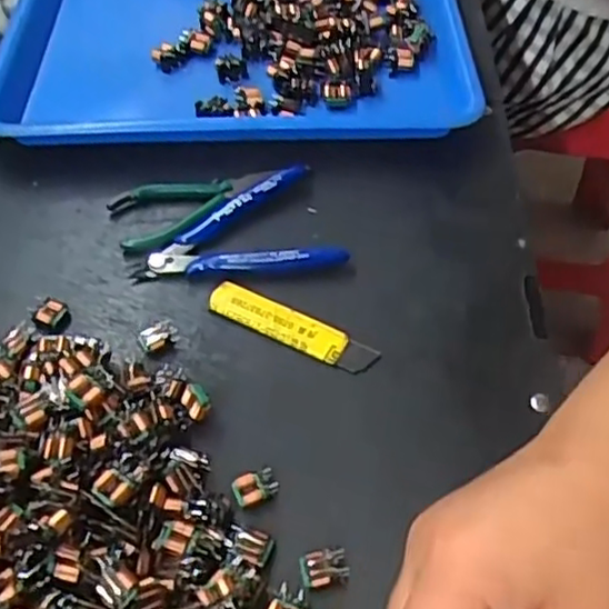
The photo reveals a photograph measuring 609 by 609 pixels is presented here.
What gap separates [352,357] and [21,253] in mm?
206

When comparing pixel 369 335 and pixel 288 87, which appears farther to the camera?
pixel 288 87

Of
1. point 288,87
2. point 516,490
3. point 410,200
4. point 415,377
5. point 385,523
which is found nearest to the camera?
point 516,490

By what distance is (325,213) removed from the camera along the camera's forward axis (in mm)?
451

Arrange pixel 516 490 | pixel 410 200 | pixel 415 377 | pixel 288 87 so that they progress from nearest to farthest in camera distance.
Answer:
pixel 516 490 → pixel 415 377 → pixel 410 200 → pixel 288 87

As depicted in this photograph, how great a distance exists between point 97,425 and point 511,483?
0.591ft

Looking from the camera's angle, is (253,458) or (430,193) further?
(430,193)

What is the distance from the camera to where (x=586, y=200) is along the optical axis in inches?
52.85

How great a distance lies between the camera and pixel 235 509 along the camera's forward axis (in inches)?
13.50

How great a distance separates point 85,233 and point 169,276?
66mm

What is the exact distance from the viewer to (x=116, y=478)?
311 millimetres

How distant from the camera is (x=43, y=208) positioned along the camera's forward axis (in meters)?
0.465

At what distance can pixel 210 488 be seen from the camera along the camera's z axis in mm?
349

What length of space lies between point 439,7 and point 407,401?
0.318 metres

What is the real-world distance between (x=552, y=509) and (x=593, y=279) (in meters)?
0.892

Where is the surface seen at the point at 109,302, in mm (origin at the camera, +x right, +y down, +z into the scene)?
(-110, -1, 419)

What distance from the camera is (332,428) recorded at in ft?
1.206

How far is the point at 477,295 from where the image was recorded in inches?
16.44

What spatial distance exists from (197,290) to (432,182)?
167 millimetres

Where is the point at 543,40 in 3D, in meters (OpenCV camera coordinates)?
(0.259, -0.285, 0.789)

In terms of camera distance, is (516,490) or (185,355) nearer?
(516,490)

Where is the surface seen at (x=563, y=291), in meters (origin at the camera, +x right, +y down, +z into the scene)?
(0.404, -0.020, 1.145)

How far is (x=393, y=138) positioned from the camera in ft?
1.605
